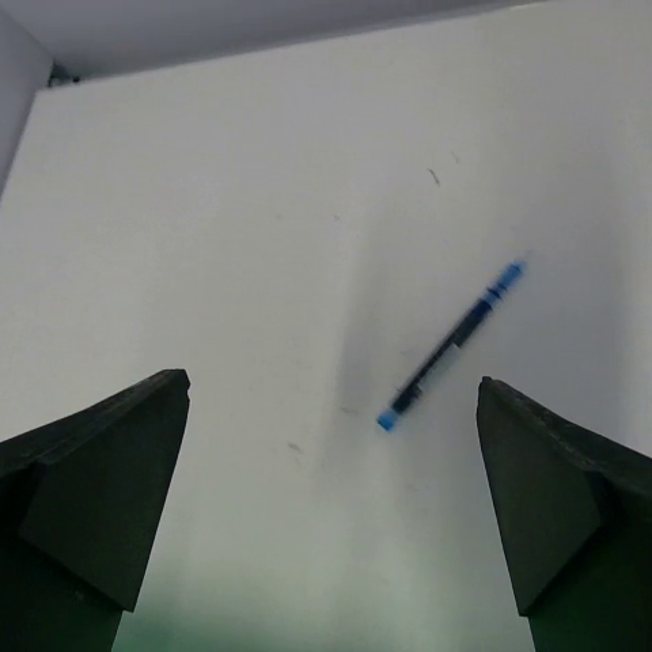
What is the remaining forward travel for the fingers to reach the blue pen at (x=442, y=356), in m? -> Approximately 0.09 m.
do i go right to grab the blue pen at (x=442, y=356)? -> Yep.
